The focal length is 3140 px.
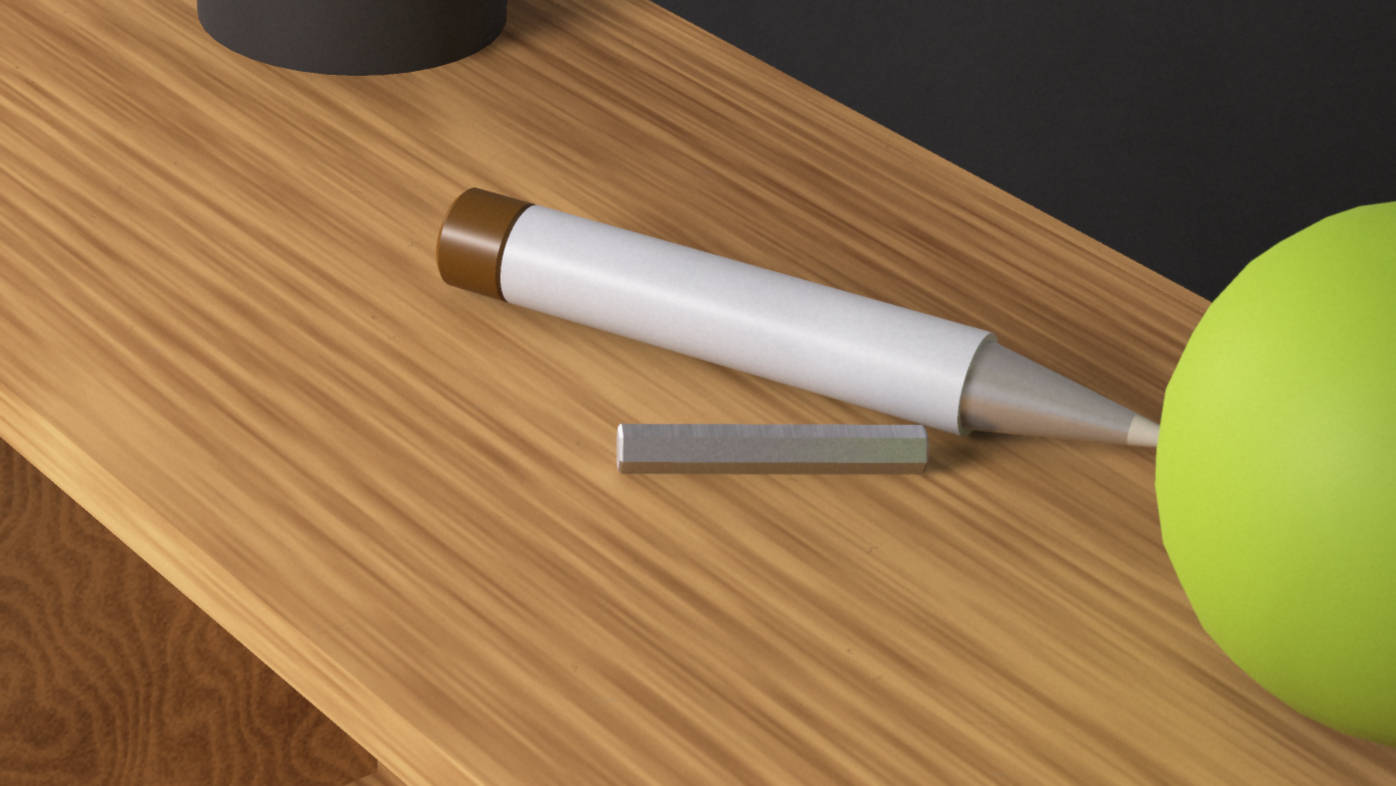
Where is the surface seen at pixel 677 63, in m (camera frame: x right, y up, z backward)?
(-0.004, 0.063, -0.599)

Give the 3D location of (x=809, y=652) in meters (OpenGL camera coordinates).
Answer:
(0.015, -0.036, -0.433)

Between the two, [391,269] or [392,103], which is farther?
[392,103]

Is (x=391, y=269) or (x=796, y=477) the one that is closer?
(x=796, y=477)

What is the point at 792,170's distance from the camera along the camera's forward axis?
0.56m

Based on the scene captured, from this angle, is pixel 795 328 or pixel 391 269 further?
pixel 391 269

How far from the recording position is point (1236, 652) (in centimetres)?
41.1

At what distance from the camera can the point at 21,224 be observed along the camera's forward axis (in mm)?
527

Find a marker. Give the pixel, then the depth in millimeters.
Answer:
(768, 324), 487 millimeters

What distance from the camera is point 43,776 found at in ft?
2.37

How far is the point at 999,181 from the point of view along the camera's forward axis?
1115 millimetres

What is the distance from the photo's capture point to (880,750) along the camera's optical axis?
415mm

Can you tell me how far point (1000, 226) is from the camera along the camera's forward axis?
21.59 inches

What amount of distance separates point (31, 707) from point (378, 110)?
0.679ft

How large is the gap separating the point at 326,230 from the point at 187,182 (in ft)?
0.10

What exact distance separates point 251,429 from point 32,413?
0.111ft

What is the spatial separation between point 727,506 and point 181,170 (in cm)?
13.8

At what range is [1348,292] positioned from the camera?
0.40 metres
